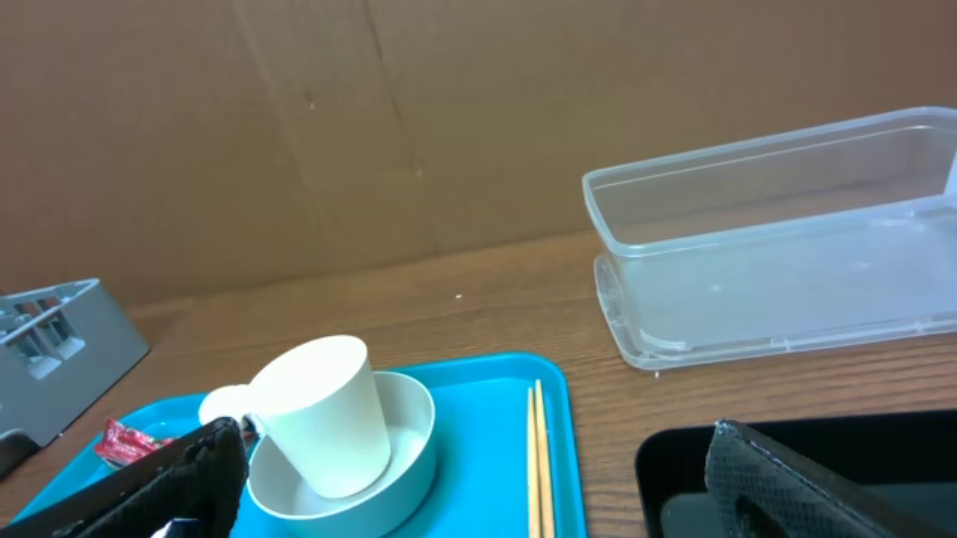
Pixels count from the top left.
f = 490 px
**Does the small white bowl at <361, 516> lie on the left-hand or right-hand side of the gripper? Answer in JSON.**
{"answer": "left"}

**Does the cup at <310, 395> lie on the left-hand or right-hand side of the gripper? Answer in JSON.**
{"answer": "left"}

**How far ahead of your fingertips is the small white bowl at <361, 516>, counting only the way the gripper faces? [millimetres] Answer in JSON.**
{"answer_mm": 114}

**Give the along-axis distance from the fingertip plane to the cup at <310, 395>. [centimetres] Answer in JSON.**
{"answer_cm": 15.5}

